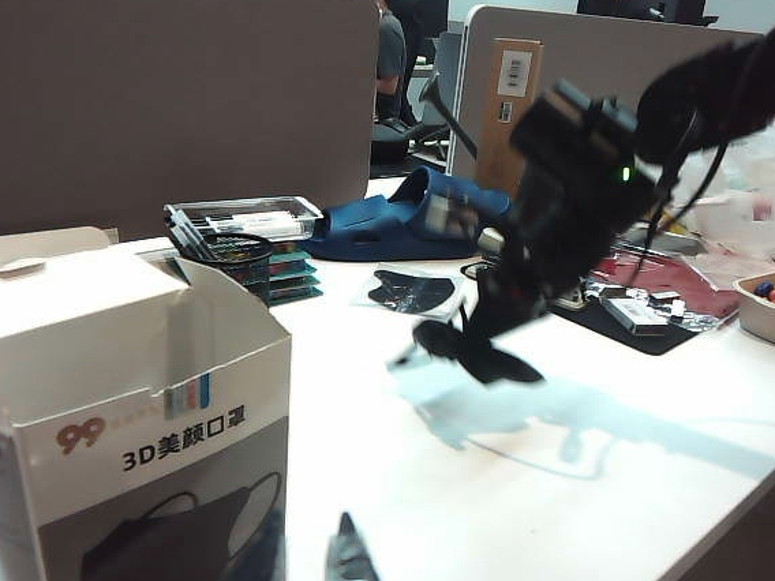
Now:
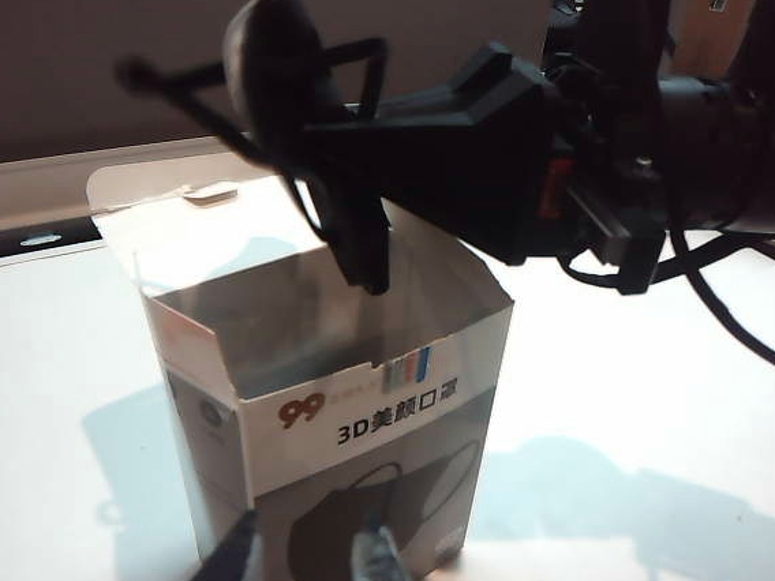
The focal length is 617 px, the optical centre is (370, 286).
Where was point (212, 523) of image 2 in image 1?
[3, 573]
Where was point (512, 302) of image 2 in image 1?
[289, 334]
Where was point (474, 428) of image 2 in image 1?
[271, 459]
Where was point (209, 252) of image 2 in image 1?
[7, 315]
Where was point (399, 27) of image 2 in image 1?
[235, 137]
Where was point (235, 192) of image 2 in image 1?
[42, 266]
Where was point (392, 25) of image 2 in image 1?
[228, 135]
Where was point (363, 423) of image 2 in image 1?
[149, 449]
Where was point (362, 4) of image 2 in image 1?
[197, 117]
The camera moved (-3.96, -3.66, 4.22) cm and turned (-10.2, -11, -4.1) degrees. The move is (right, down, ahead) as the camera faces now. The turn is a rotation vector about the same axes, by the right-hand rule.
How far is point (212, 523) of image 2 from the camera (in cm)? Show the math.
Same point in image 1: (3, 573)
Lens distortion: small
With the camera's turn undone = (3, 573) rotated by (10.2, 11, 4.1) degrees = (151, 411)
Disparity in y = 411 - 523 = -112 px
Pixels from centre = 411 - 286 = 125 px
Depth = (focal length · move down - pixels from centre · move ahead) / disparity = (617 · (-3.66) - 125 · 4.22) / (-112) = (-2258.22 - 527.5) / (-112) = -2785.72 / (-112) = 24.9 cm
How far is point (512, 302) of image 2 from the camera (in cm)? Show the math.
Same point in image 1: (289, 334)
Lens distortion: small
With the camera's turn undone = (289, 334) rotated by (10.2, 11, 4.1) degrees = (409, 222)
Disparity in x = 409 - 512 = -103 px
Pixels from centre = 409 - 370 = 39 px
Depth = (focal length · move right - pixels from centre · move ahead) / disparity = (617 · (-3.96) - 39 · 4.22) / (-103) = (-2443.32 - 164.58) / (-103) = -2607.9 / (-103) = 25.3 cm
